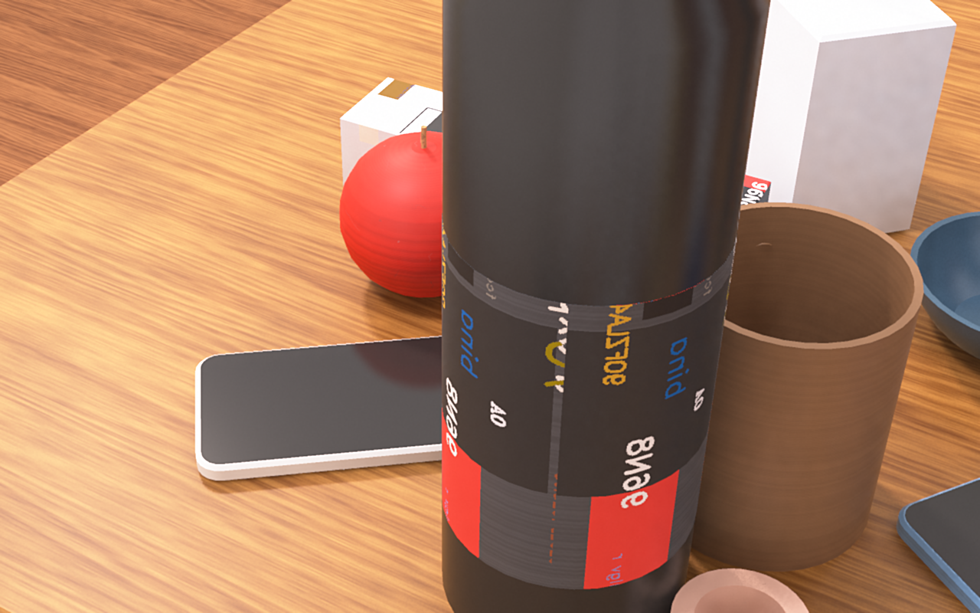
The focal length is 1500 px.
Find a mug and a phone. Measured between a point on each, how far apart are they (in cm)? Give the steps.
Mug: at (803, 397), depth ≈ 49.3 cm
Phone: at (318, 408), depth ≈ 59.8 cm
Difference across the image ≈ 17.2 cm
Depth difference = 59.8 - 49.3 = 10.5 cm
Straight-line distance = sqrt(difference across the image^2 + depth difference^2) = sqrt(17.2^2 + 10.5^2) = 20.2 cm
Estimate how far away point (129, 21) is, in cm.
254.0
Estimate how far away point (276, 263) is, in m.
0.689
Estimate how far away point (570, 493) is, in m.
0.457
